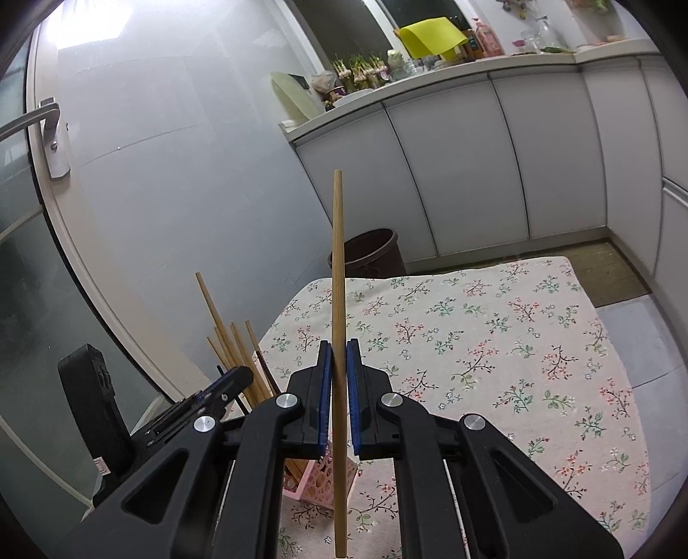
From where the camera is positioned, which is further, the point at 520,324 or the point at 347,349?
the point at 520,324

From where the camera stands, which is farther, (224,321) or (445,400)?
(224,321)

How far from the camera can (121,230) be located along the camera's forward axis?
1.320ft

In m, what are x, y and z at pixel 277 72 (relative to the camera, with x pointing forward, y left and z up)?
(0.923, 0.290, 0.999)

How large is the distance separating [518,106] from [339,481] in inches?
40.49

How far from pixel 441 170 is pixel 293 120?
64.3 cm

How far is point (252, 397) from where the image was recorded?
24.0cm

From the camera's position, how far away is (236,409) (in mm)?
399

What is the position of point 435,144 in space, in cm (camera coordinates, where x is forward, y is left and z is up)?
(78.0, -33.3, 48.7)

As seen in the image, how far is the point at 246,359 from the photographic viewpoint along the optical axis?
0.803ft

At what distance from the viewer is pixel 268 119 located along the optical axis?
85.1 centimetres

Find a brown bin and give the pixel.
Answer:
(366,254)

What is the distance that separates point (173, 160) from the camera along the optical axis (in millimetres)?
518

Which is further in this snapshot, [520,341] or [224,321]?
[224,321]

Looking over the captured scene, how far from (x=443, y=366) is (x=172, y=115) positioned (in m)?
0.84

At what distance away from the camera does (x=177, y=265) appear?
0.52 m

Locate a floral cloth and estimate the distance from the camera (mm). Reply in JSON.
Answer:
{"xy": [494, 344], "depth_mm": 326}

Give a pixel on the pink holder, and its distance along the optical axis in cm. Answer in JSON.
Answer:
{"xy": [320, 481], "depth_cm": 20.6}

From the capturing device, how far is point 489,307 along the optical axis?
1.256 feet

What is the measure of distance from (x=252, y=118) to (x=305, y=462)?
0.99 m

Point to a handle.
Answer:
[47, 137]
